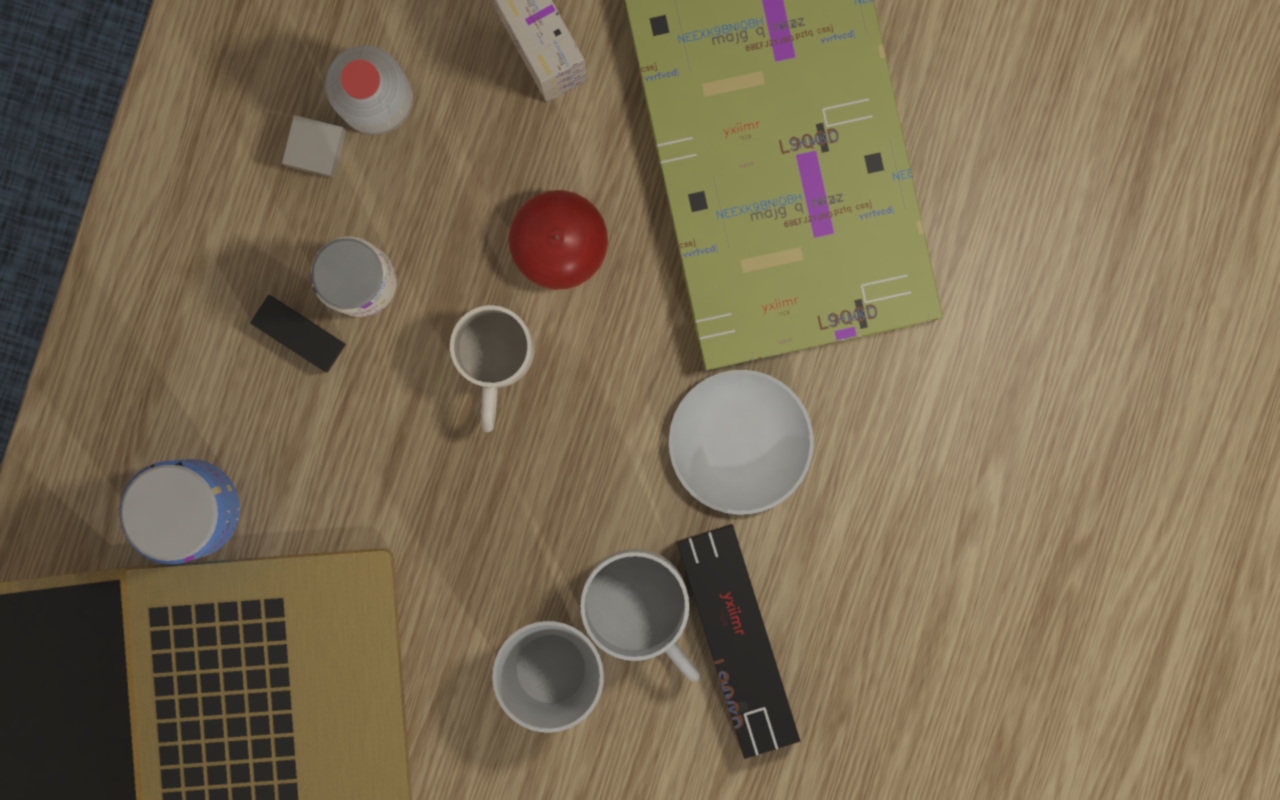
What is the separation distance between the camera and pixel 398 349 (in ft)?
9.789

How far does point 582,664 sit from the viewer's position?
297.8cm

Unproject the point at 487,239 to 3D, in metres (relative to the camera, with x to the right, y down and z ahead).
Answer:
(-0.126, -0.132, 2.984)

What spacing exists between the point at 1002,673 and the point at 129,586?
2.368 ft

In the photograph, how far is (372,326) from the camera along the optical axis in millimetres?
2984

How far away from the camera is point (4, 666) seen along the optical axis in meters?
2.817

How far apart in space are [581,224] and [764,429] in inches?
9.15

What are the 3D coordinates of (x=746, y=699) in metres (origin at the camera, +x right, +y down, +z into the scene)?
(0.087, 0.244, 2.941)

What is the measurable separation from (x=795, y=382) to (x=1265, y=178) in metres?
0.423

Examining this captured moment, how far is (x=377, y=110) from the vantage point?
112.56 inches

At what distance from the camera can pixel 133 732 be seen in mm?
2964

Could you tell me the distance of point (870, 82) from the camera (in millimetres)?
2928

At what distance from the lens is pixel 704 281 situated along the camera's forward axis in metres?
2.927

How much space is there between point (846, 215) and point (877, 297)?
2.79 inches

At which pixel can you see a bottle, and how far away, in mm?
(369, 90), 2822 mm

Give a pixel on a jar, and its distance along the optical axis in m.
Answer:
(179, 510), 2.836 m
